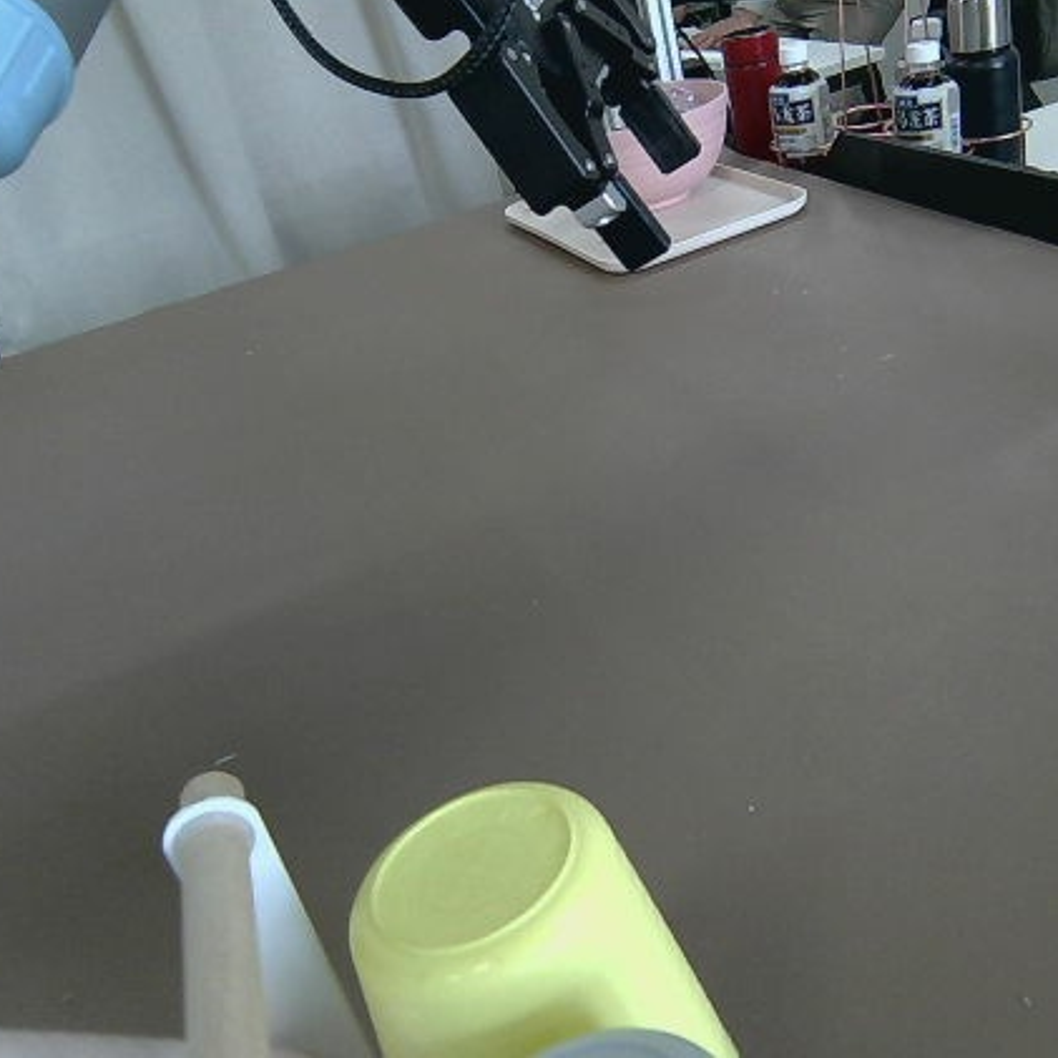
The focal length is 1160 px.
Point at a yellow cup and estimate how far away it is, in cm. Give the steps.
Location: (508, 933)
Opposite edges: (353, 921), (662, 921)
Size in the image = 662 - 353 = 309 px
Real size ≈ 6.5 cm
Distance = focal length * real size / size in the image = 1160 * 6.5 / 309 = 24.4 cm
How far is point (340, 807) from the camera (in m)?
0.502
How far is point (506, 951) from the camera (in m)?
0.222
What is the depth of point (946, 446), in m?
0.666
